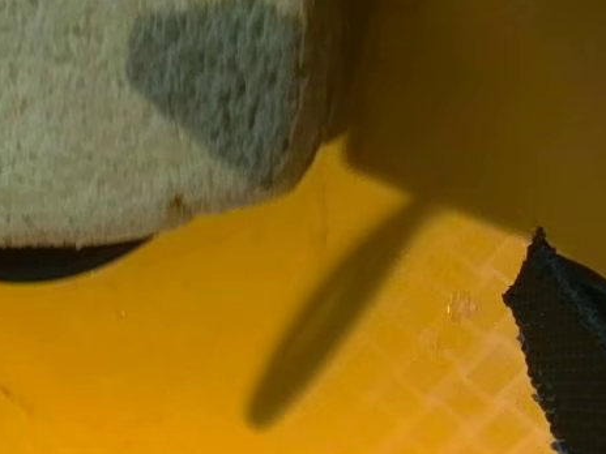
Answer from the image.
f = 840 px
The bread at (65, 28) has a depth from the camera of 17.4cm.
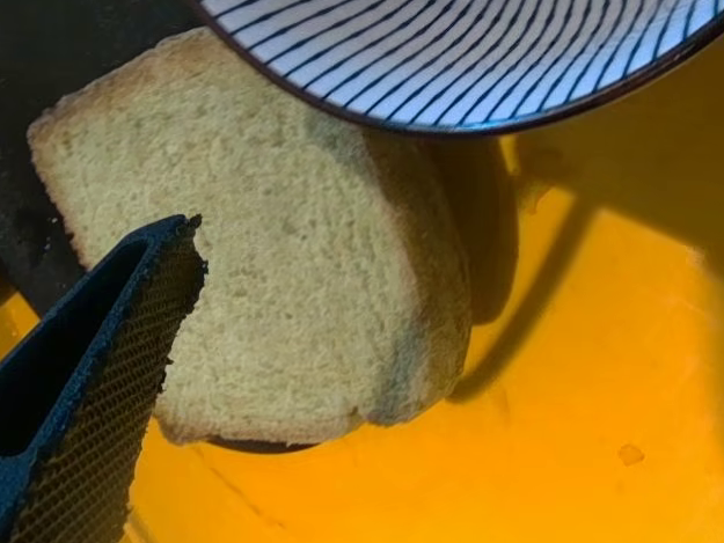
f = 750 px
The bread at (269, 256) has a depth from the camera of 16.9cm.
